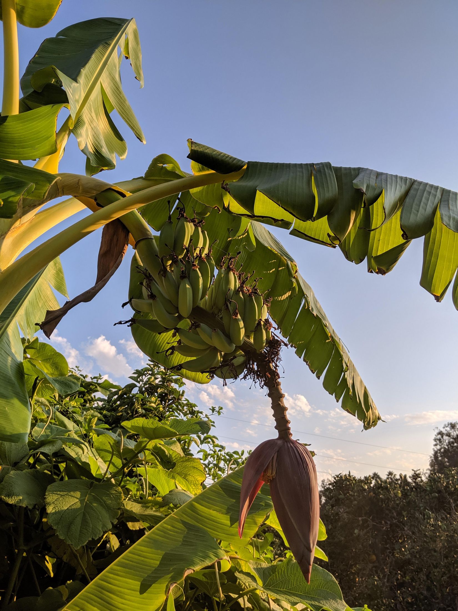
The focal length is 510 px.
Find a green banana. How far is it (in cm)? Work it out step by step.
Location: (166, 242)
Endpoints: (165, 264), (169, 218)
Apparent span = √((169 - 165)² + (264 - 218)²) = 46 px
True span ≈ 10.6 cm
Distance from the camera = focal length · true span / apparent span = 510 · 10.6 / 46 = 117.5 cm
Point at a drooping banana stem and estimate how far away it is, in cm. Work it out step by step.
Location: (277, 402)
Endpoints: (269, 364), (286, 438)
Apparent span = √((286 - 269)² + (438 - 364)²) = 76 px
True span ≈ 13.8 cm
Distance from the camera = focal length · true span / apparent span = 510 · 13.8 / 76 = 92.6 cm
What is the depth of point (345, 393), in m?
1.693
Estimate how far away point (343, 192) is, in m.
1.064
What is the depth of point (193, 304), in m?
1.091
